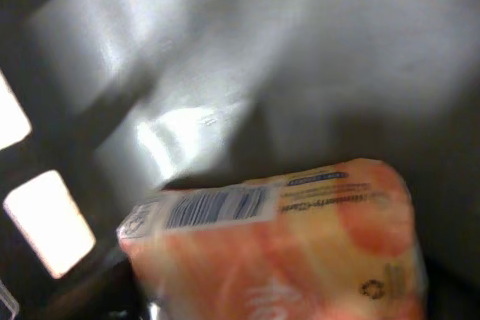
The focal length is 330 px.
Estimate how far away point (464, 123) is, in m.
0.073
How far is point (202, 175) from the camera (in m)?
0.092
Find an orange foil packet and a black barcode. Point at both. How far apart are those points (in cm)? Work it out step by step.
Orange foil packet: pixel (278, 255), depth ≈ 6.6 cm
Black barcode: pixel (207, 206), depth ≈ 7.8 cm
Offset across the image ≈ 1.9 cm
Depth offset = 7.8 − 6.6 = 1.2 cm
Straight-line distance = √(offset across the image² + depth offset²) = √(1.9² + 1.2²) = 2.2 cm
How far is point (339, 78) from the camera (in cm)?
7.4
